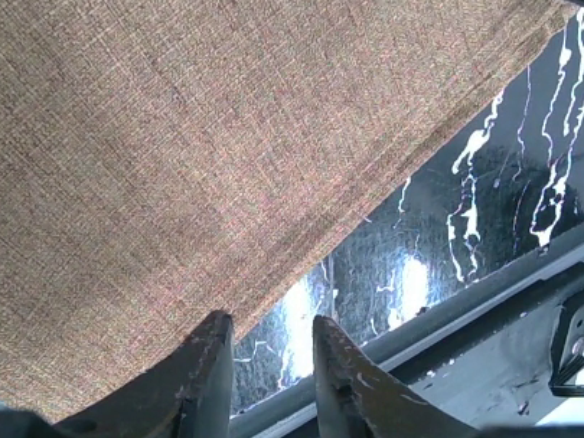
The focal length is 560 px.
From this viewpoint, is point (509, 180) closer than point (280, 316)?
No

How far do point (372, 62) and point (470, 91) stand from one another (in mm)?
54

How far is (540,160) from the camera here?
0.871ft

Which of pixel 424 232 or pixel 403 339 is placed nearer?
pixel 424 232

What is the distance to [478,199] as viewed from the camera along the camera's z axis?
0.251 meters

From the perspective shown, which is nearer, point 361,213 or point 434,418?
point 434,418

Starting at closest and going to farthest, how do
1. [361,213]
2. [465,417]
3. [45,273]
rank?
[45,273] < [361,213] < [465,417]

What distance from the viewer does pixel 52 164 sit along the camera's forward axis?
0.137m

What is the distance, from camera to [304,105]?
6.86 inches

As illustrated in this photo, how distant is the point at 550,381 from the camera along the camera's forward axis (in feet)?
1.197

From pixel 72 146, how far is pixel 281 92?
0.203 feet

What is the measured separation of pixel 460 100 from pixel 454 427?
0.529 ft

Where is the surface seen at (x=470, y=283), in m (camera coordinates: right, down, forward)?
(0.087, 0.032, 0.275)

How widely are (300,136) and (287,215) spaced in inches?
1.04

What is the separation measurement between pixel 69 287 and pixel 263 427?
0.403ft

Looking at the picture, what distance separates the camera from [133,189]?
6.00 inches

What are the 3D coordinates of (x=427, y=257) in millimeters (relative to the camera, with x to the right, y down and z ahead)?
(59, 17, 247)

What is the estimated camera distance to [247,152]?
16.9 centimetres

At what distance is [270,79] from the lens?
16.4 cm

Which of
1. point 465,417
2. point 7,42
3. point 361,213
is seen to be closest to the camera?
point 7,42

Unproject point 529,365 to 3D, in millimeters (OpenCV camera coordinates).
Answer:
(147, 90, 343)

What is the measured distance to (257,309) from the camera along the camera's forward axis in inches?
7.77

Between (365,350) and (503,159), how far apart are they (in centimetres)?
10.5
